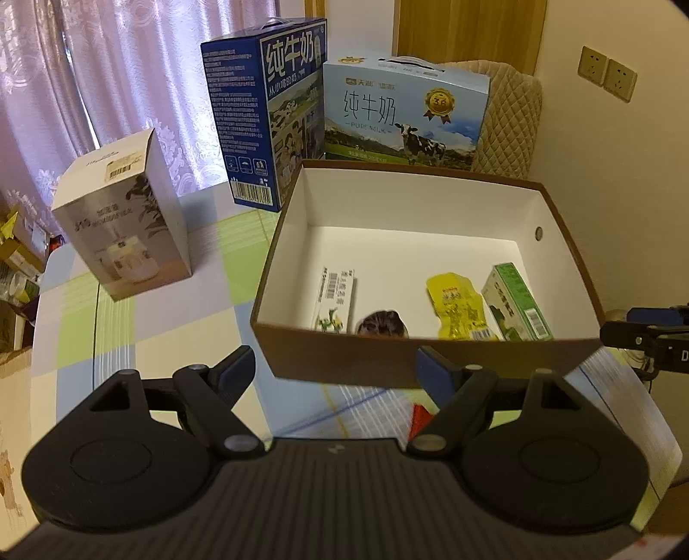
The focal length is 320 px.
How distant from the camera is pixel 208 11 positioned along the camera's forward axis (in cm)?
82.5

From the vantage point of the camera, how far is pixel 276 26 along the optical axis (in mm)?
349

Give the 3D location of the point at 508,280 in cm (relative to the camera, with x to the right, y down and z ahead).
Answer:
(20.4, 0.8, 34.2)

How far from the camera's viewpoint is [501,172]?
78.9 cm

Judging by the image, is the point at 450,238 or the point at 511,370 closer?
the point at 511,370

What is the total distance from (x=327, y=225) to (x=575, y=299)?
35.7cm

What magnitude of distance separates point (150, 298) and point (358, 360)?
1.013 ft

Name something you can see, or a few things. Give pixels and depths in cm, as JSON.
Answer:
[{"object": "white carton", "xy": [334, 299], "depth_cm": 36.5}, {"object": "tabletop", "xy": [150, 318], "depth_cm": 37.4}, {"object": "brown box", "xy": [387, 362], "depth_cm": 26.8}]

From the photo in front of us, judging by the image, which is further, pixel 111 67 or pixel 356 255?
pixel 111 67

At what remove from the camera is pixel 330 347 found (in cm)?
25.5

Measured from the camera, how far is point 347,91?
0.475 m

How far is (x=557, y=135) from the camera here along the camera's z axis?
0.696m

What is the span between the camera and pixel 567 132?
65.8cm

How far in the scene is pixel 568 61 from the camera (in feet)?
1.788

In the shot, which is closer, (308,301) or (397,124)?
(308,301)

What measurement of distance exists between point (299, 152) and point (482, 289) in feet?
1.174

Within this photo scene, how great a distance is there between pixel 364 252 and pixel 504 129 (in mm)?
585

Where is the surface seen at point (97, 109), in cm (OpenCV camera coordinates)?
(-94.6, -65.0, 87.7)
